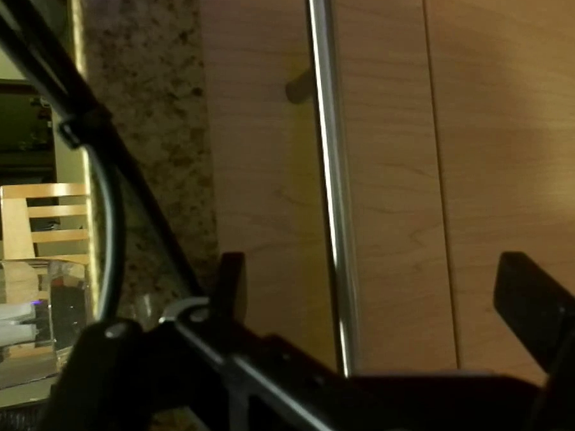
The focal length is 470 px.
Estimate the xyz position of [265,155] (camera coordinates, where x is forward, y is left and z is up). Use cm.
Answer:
(19.9, 1.0, 2.6)

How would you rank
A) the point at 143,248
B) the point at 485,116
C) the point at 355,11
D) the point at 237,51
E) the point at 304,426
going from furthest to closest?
the point at 485,116 > the point at 355,11 > the point at 237,51 > the point at 143,248 > the point at 304,426

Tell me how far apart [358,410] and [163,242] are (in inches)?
3.45

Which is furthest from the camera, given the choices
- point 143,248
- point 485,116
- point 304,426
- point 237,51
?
point 485,116

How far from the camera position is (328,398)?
8.0cm

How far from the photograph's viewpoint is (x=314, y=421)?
75 millimetres

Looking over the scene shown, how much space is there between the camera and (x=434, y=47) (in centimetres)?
24.3

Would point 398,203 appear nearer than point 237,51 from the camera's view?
No

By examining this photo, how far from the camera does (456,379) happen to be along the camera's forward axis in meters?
0.10

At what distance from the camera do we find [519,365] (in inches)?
9.72

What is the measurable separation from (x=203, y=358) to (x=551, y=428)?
6.7cm

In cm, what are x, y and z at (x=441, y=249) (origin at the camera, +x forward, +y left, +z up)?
(23.4, -7.7, -1.7)

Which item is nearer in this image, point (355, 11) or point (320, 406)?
point (320, 406)

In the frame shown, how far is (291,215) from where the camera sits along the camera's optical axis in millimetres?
202

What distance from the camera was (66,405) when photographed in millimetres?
84

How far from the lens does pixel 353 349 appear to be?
176 mm

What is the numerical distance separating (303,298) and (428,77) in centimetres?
13.0

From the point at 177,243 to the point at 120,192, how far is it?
0.02 m

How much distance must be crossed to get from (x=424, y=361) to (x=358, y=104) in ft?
0.42

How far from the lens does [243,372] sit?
0.294 ft

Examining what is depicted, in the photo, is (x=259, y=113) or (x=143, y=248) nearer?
(x=143, y=248)

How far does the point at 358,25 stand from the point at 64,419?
20.4 cm

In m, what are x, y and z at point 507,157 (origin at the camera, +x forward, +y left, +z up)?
(0.257, -0.120, 0.032)
